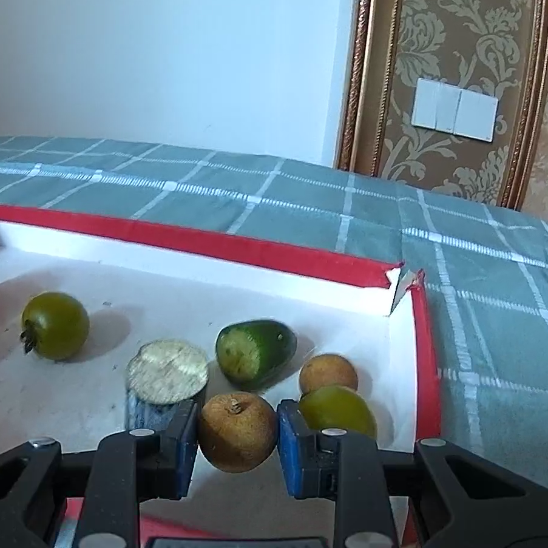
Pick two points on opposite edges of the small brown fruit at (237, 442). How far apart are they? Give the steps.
Physical size ≈ 2.3 cm
Opposite edges: (237, 392), (237, 472)
Size in pixels = 472 - 392 = 80 px
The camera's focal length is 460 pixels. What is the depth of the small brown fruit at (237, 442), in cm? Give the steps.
Depth = focal length × physical size / size in pixels = 460 × 2.3 / 80 = 13.2 cm
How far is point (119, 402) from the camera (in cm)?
20.1
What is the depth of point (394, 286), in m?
0.265
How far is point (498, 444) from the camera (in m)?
0.191
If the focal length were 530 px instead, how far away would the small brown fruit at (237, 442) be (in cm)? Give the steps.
Depth = focal length × physical size / size in pixels = 530 × 2.3 / 80 = 15.2 cm
